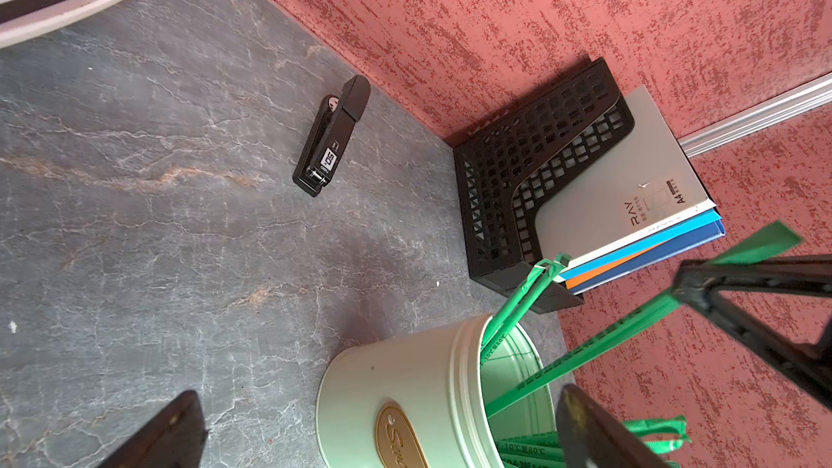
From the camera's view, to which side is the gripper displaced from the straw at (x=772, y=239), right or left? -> Left.
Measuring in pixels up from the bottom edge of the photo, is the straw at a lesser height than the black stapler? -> Yes.
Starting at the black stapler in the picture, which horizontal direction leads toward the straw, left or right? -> Right.
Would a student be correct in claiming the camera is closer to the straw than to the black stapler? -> Yes.
